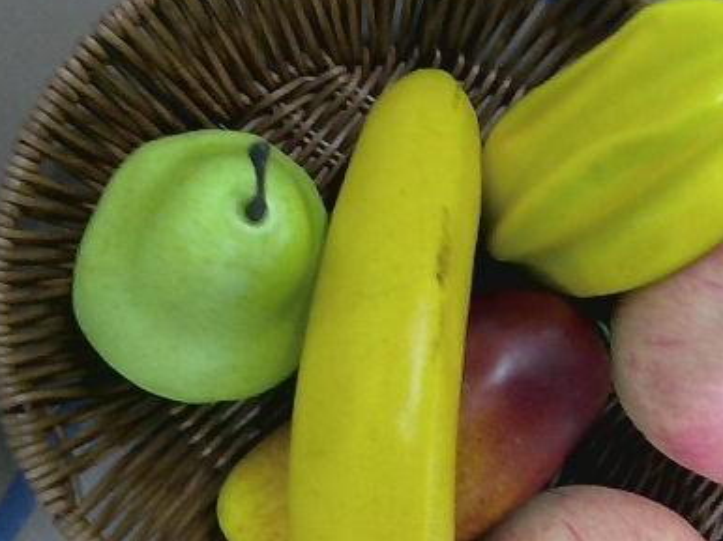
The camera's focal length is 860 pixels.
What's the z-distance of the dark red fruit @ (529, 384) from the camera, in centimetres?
22.7 centimetres.

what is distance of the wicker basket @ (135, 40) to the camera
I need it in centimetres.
24.3 centimetres.

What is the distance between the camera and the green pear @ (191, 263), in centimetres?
20.3 centimetres.

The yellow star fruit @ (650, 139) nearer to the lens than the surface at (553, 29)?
Yes.

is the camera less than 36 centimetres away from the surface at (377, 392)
Yes.

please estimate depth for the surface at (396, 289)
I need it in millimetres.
187 millimetres.

